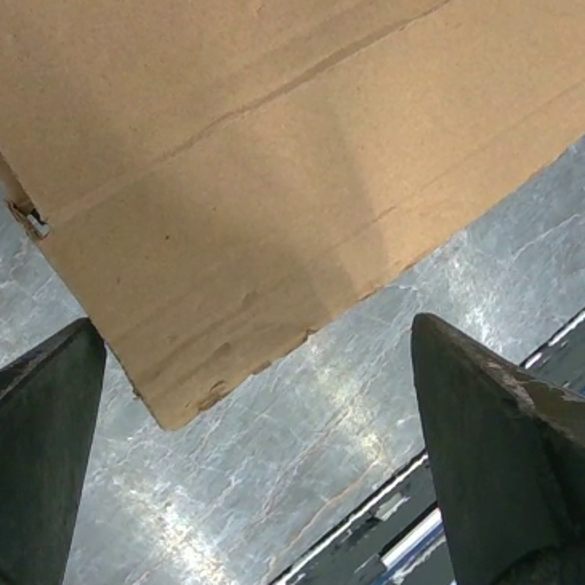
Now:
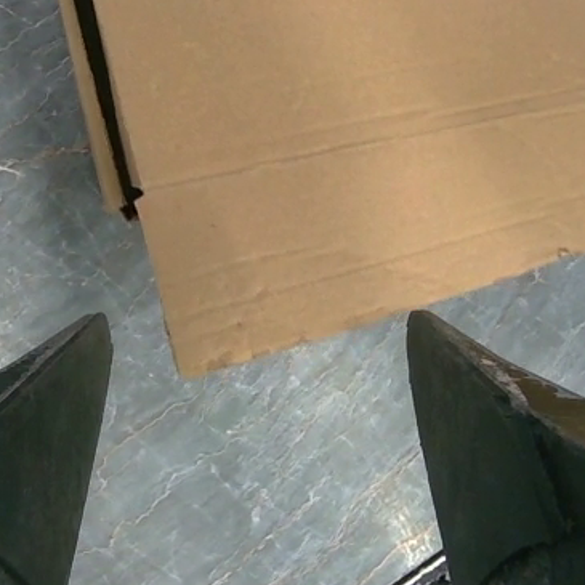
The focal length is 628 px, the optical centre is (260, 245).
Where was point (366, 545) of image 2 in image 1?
[294, 510]
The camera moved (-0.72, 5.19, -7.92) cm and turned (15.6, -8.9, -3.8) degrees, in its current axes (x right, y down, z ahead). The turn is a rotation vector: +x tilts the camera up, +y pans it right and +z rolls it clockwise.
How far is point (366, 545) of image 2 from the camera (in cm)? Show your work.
Same point in image 1: (294, 510)
Lens distortion: small
Without the rotation = (294, 510) rotated by (-15.6, 8.9, 3.8) degrees = (381, 759)
Parallax in y = 759 − 545 = 214 px
Pixels from centre = 759 − 245 = 514 px
Depth = (focal length × move down − pixels from centre × move ahead) ÷ parallax = (628 × 5.19 − 514 × (-7.92)) ÷ 214 = (3259.32 − (-4070.88)) ÷ 214 = 7330.2 ÷ 214 = 34.3 cm
